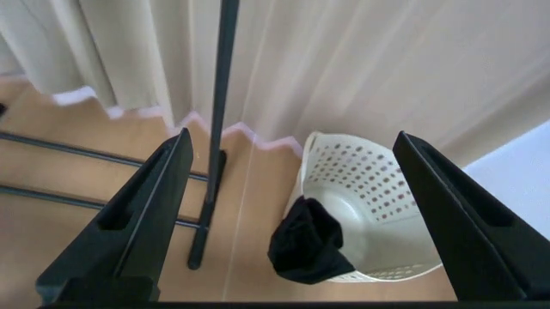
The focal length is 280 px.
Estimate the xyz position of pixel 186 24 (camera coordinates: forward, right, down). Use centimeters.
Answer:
(67.6, -21.9, -32.5)

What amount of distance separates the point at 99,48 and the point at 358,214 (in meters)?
0.940

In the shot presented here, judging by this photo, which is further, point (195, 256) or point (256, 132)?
point (256, 132)

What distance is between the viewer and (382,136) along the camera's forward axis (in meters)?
0.975

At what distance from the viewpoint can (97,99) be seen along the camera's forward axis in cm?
101.3

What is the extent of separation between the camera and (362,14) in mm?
601

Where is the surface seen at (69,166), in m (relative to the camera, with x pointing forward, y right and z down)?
(0.877, -0.663, 0.030)

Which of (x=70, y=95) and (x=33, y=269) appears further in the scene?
(x=70, y=95)

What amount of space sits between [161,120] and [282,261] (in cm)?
68.7

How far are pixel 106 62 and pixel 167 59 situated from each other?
0.182 metres

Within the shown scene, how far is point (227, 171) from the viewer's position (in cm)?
98.4

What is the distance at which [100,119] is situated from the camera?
975 mm

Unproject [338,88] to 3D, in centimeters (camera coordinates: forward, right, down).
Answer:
(81.0, 18.1, -19.7)

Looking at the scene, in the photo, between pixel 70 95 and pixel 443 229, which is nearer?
pixel 443 229

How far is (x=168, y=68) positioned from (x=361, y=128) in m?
0.646

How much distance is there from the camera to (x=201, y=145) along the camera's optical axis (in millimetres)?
1014

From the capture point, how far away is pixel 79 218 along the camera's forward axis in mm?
808

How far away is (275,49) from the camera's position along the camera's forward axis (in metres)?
0.707

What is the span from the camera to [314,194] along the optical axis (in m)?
0.974

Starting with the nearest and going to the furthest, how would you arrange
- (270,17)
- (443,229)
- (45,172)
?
1. (443,229)
2. (270,17)
3. (45,172)

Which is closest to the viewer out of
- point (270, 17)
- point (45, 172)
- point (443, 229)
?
point (443, 229)

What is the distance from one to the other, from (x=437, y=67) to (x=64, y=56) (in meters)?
1.048

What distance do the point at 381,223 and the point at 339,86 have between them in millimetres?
449
